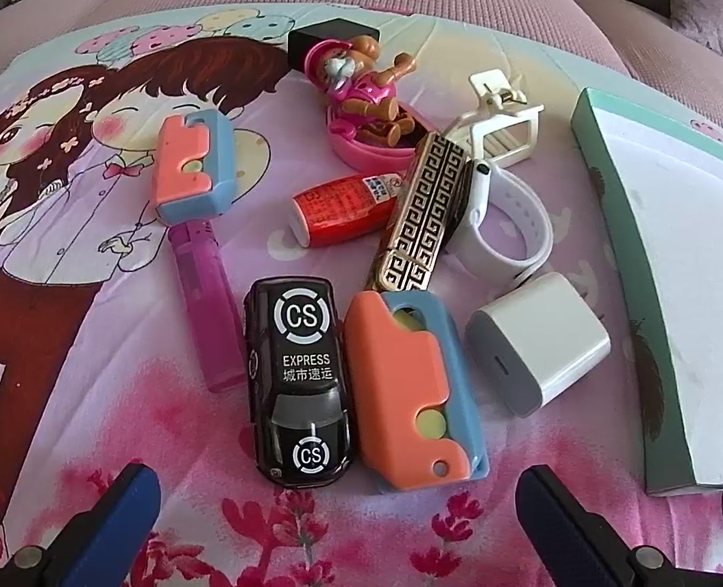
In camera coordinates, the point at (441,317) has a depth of 14.8 centimeters.
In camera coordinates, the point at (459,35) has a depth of 30.3 centimeters.
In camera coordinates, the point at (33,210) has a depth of 19.1 centimeters.
